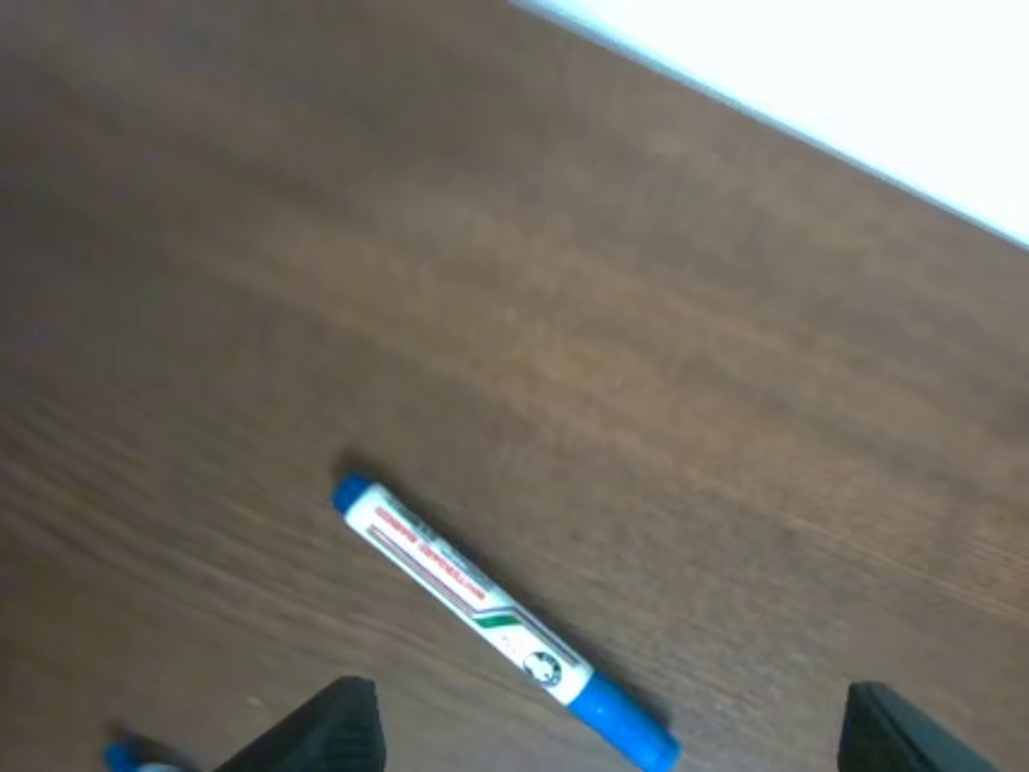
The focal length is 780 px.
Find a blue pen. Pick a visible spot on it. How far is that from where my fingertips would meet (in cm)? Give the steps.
Where the fingertips would meet: pixel (612, 714), depth ≈ 9.5 cm
Blue pen: pixel (372, 511), depth ≈ 24.8 cm
Forward = object depth - fingertip depth = 24.8 - 9.5 = 15.3 cm
Right of the fingertips ≈ -7.7 cm
Down from the fingertips ≈ -0.8 cm
Straight-line distance = √(forward² + right² + down²) = √(15.3² + (-7.7)² + (-0.8)²) = 17.1 cm
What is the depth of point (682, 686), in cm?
26.7
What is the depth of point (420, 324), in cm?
27.5
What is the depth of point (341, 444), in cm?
26.4
